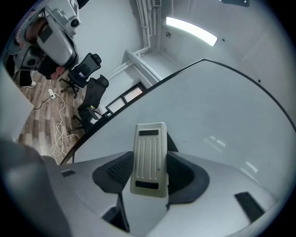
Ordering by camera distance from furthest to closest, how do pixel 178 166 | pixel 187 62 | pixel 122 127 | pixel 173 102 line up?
pixel 187 62, pixel 122 127, pixel 173 102, pixel 178 166

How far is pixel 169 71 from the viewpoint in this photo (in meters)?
1.982

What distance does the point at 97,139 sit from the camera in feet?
0.804

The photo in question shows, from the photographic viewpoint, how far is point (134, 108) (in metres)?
0.246

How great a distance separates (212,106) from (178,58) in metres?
2.792

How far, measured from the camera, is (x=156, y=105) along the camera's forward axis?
0.213m

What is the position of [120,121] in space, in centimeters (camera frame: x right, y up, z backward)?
(-10.0, -1.1, -24.2)

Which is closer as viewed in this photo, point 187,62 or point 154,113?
point 154,113

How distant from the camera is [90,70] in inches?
51.69

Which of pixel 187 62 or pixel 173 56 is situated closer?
pixel 187 62

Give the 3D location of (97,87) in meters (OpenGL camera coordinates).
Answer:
(-0.913, 0.564, -1.076)

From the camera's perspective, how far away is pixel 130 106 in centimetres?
25.8

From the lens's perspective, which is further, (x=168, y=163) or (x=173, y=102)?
(x=173, y=102)

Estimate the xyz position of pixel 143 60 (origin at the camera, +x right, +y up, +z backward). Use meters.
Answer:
(-0.176, 2.102, -2.127)

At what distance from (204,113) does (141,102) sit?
0.641ft

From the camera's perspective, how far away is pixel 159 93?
0.235m

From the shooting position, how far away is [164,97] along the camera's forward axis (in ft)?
0.706

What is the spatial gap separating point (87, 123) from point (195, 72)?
1.494 m

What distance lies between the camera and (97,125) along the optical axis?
0.274 m

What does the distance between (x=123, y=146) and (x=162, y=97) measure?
0.615ft

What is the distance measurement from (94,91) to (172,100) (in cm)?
137.8

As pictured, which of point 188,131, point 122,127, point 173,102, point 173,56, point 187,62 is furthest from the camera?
point 173,56

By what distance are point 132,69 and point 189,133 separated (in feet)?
9.535
